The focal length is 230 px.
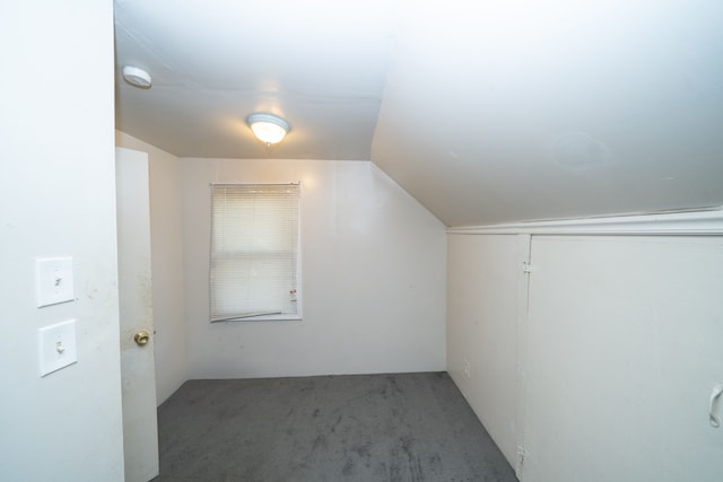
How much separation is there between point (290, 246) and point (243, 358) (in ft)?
3.96

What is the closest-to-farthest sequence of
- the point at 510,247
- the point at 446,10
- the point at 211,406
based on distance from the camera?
the point at 446,10 < the point at 510,247 < the point at 211,406

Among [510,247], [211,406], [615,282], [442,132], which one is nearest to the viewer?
[615,282]

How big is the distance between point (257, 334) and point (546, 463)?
2289 millimetres

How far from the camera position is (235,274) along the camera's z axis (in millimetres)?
2312

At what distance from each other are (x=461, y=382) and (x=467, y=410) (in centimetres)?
23

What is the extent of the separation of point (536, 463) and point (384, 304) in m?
1.46

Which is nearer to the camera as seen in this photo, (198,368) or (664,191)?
(664,191)

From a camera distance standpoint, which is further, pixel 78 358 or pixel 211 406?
pixel 211 406

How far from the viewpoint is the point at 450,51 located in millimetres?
772

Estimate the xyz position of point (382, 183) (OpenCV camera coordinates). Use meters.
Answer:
(0.21, -0.59, 2.39)

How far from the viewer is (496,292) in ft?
5.27

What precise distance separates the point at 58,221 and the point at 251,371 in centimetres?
219

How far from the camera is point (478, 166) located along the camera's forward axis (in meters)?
1.21

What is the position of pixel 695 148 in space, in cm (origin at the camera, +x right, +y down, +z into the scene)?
(79, -22, 55)

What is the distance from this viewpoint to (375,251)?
94.7 inches

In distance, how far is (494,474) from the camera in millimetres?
1400

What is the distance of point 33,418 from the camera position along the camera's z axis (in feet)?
1.98

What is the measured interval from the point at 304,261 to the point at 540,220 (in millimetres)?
1917

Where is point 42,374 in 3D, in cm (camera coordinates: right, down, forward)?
(-84, 35, 62)

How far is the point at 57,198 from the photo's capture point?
2.11ft

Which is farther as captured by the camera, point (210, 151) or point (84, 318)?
point (210, 151)

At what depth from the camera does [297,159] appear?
2316 millimetres
